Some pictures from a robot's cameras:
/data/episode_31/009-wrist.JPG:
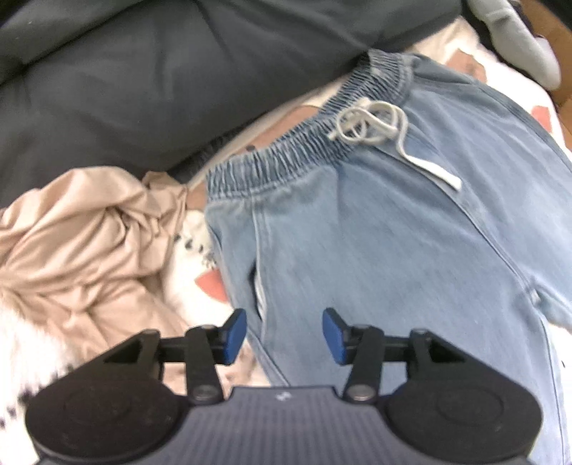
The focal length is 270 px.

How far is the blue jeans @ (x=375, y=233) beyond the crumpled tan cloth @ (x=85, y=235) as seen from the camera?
roughly 0.060 metres
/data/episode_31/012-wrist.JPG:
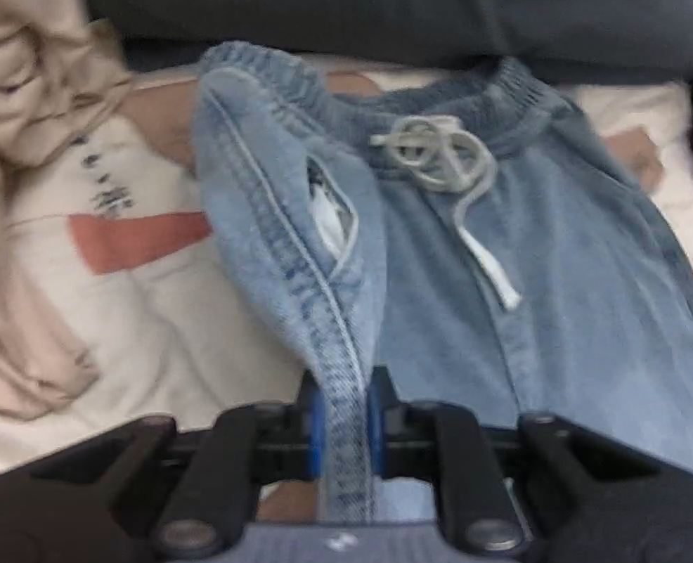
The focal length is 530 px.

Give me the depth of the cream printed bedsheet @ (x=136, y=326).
roughly 0.267 metres
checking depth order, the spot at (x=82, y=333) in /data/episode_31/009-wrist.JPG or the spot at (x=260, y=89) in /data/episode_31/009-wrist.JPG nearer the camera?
the spot at (x=82, y=333) in /data/episode_31/009-wrist.JPG
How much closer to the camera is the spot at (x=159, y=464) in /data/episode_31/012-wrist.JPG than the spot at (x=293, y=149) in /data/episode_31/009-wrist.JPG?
0.150 metres
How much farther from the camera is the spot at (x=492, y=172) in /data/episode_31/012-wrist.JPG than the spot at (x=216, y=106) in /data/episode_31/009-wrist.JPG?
0.128 metres
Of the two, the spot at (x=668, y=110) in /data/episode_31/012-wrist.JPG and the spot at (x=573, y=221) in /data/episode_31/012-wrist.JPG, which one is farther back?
the spot at (x=668, y=110) in /data/episode_31/012-wrist.JPG
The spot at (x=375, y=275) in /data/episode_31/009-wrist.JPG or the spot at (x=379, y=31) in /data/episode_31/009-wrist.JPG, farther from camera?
the spot at (x=379, y=31) in /data/episode_31/009-wrist.JPG
